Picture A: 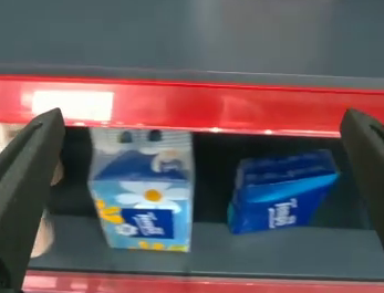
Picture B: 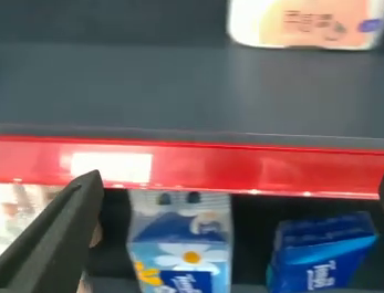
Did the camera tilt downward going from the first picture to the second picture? No
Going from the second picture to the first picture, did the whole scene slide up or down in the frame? Up
